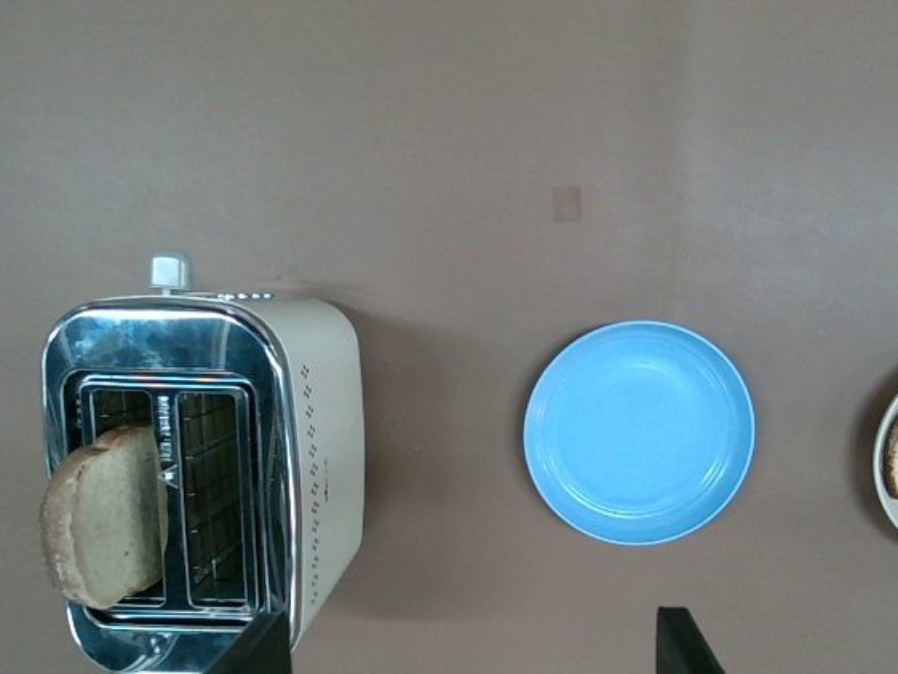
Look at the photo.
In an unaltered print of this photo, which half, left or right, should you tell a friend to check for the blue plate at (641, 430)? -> Right.
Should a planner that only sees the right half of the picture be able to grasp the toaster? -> No.
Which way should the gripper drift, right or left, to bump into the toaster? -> Left.
